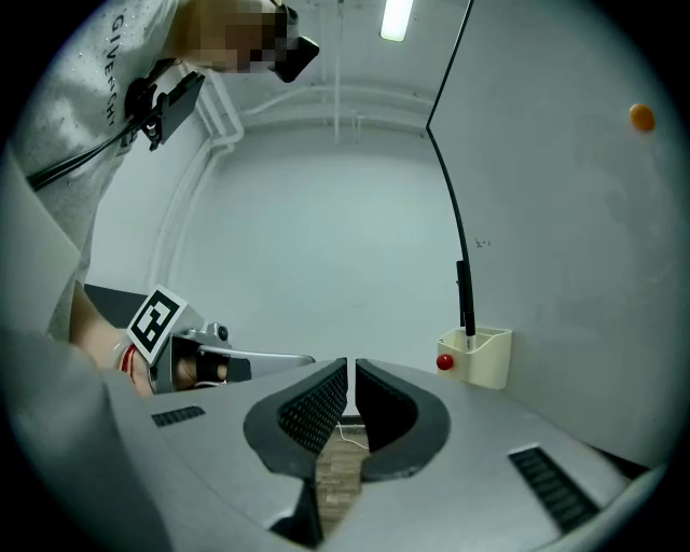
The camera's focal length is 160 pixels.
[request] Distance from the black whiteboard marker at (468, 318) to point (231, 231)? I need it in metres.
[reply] They're about 2.051 metres apart.
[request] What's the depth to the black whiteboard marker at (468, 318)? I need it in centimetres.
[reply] 22.3 centimetres from the camera.
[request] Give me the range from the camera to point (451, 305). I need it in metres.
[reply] 1.494 metres from the camera.
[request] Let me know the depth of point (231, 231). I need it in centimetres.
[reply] The camera is 155.2 centimetres from point (231, 231).
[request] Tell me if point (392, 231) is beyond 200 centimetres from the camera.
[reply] no
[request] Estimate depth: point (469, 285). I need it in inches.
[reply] Close to 13.9 inches.
